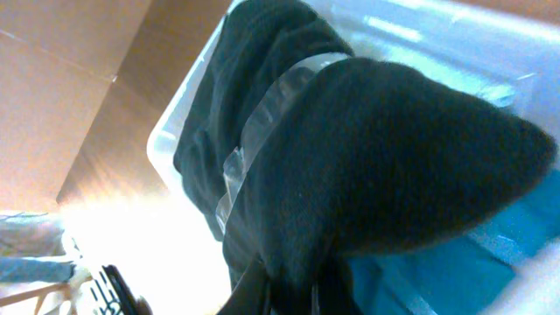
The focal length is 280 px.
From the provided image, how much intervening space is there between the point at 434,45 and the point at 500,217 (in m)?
0.145

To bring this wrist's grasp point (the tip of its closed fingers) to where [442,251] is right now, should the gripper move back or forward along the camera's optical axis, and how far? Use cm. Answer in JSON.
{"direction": "forward", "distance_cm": 8.9}

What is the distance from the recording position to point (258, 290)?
0.065 m

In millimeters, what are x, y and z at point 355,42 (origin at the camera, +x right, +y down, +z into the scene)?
(80, -117, 291)

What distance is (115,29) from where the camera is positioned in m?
0.718

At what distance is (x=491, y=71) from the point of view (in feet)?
0.702

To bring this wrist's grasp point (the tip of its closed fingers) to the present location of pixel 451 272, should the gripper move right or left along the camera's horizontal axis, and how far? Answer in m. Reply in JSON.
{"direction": "right", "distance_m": 0.111}

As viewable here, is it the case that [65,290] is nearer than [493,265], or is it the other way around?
[493,265]

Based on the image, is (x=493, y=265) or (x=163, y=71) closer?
(x=493, y=265)

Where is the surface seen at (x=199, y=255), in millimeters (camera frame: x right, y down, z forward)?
(-123, 158, 450)

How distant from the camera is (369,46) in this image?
0.921 ft

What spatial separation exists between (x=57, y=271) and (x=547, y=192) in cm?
224.9

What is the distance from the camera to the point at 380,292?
20.1cm

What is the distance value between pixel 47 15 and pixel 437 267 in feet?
2.761

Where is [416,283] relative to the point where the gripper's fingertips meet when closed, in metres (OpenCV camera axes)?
(0.093, 0.050, 0.093)

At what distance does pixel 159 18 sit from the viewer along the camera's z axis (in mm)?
703

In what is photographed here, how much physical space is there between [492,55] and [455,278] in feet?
0.519

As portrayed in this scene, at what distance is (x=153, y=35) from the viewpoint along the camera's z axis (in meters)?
0.699

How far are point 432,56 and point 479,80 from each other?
4.2cm

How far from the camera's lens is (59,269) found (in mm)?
1719

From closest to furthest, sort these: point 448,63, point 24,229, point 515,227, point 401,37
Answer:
point 515,227 < point 448,63 < point 401,37 < point 24,229

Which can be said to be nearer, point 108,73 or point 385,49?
point 385,49

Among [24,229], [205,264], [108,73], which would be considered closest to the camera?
[205,264]

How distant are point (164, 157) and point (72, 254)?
2155 mm

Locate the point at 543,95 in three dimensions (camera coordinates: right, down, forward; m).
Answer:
(0.192, -0.044, 0.202)

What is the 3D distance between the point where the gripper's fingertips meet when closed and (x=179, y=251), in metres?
0.434

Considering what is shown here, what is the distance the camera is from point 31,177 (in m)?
0.721
